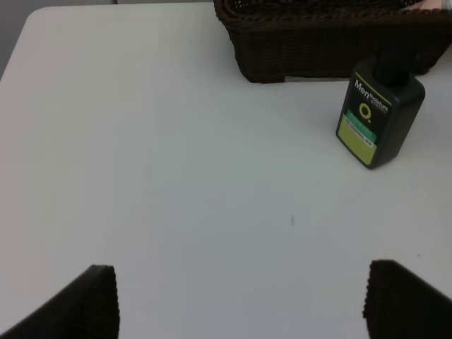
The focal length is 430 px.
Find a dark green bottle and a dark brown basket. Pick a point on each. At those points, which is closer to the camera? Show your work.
Dark green bottle: at (385, 97), depth ≈ 36.5 cm
Dark brown basket: at (281, 38), depth ≈ 45.8 cm
Compare the depths: 36.5 < 45.8
Closer to the camera: dark green bottle
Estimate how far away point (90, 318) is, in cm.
10.2
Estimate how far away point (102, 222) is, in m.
0.401
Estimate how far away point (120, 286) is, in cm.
36.2
